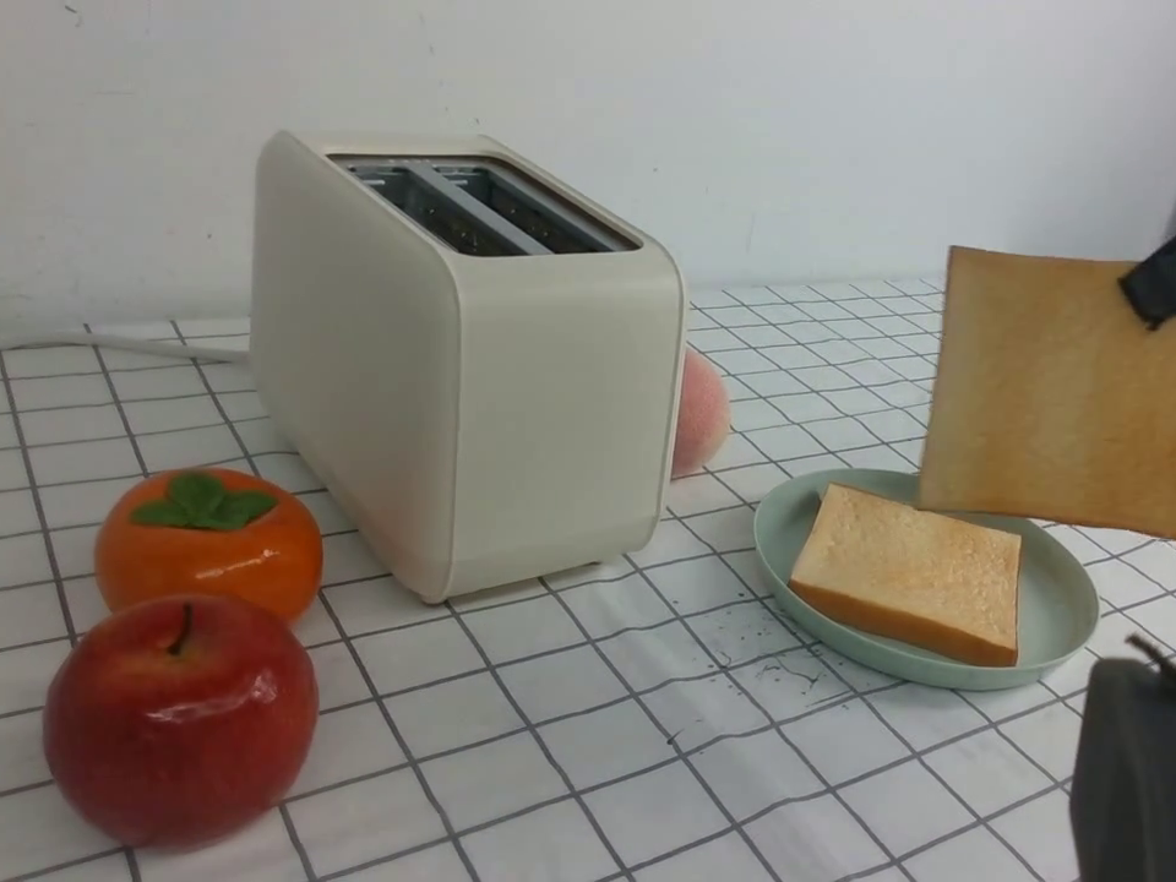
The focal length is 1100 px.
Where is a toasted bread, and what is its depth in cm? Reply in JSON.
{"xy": [908, 573], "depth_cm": 55.5}
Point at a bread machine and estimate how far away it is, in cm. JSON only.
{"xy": [472, 304], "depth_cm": 42.4}
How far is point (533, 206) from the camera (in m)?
0.539
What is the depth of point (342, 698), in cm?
44.3
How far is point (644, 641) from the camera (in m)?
0.515
